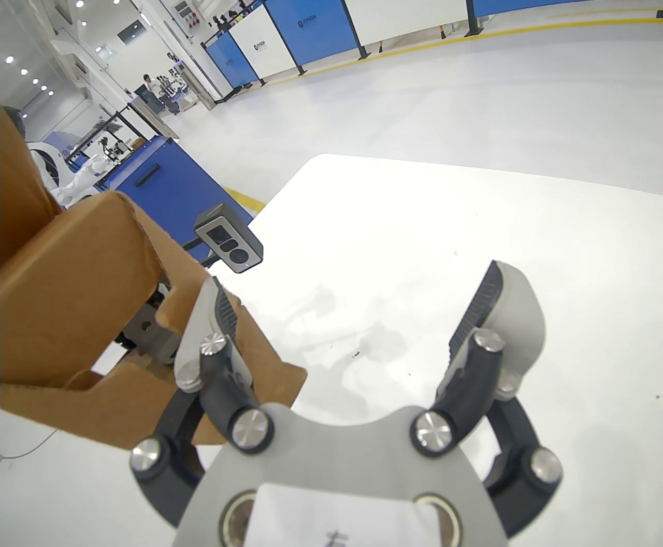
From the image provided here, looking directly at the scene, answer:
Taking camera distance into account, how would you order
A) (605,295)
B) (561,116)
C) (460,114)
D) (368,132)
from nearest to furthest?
(605,295) → (561,116) → (460,114) → (368,132)

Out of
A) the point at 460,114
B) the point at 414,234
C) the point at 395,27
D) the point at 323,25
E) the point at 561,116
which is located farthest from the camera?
the point at 323,25

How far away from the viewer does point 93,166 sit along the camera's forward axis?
5.480 ft

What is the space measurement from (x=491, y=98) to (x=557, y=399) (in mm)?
2092

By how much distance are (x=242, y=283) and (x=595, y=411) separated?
564mm

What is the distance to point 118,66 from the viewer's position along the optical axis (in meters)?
4.39

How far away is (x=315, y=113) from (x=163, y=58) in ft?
14.79

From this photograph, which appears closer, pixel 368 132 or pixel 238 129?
pixel 368 132

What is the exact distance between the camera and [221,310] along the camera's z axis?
0.339 ft

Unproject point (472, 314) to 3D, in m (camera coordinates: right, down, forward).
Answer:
(0.048, 0.018, 0.088)

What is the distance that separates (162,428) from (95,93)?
6.88 metres

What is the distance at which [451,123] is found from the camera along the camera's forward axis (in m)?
1.70

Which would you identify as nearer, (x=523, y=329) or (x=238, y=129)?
(x=523, y=329)

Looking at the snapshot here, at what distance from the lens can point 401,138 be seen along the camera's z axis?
1.84m

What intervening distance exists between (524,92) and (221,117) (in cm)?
474.5

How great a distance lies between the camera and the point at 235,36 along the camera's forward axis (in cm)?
401.7

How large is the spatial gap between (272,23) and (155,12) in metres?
2.38

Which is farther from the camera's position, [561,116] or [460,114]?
[460,114]

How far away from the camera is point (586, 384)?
0.765ft

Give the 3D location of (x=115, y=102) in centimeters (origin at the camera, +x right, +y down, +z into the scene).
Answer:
(-424.3, -304.7, 433.8)

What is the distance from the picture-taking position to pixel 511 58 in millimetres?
1861

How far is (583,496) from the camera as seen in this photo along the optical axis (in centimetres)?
19.0

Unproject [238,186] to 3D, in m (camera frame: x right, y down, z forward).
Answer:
(-1.006, -0.777, 2.493)
